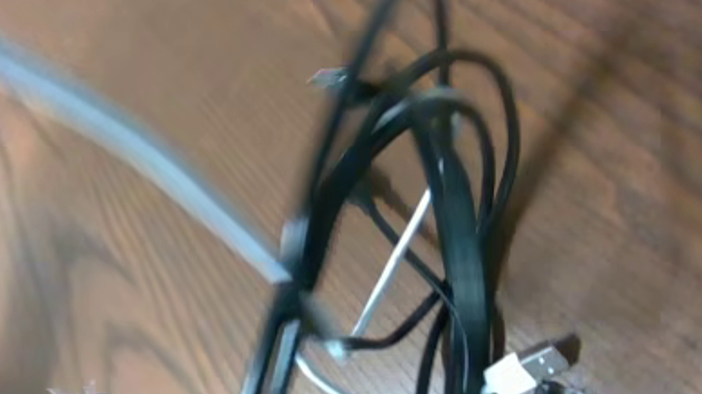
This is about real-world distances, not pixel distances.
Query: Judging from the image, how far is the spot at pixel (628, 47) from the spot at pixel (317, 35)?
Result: About 15.4 cm
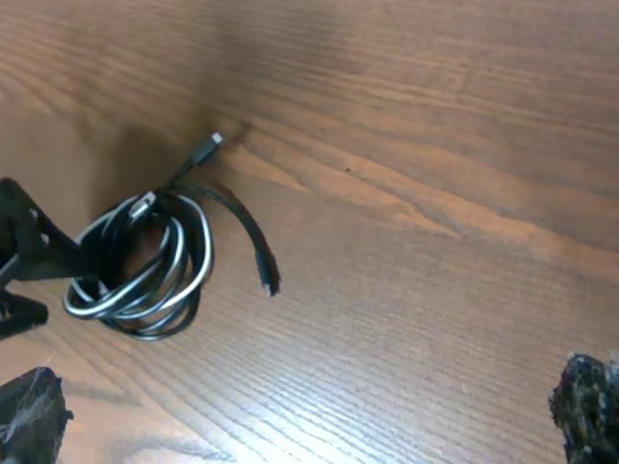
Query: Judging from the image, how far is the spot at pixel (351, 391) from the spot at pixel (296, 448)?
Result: About 4.9 cm
